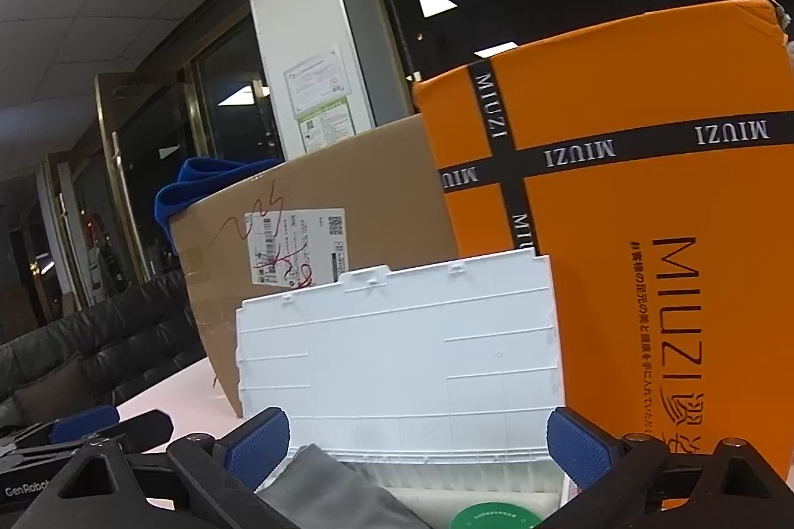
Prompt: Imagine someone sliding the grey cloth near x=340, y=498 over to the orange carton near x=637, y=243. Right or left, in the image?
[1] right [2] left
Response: 1

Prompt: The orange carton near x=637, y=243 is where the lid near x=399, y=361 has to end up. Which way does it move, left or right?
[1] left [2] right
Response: 2

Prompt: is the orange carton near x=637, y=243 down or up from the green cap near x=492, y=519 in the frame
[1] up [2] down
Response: 1

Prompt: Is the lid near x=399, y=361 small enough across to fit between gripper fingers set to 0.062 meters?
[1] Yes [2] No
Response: 2

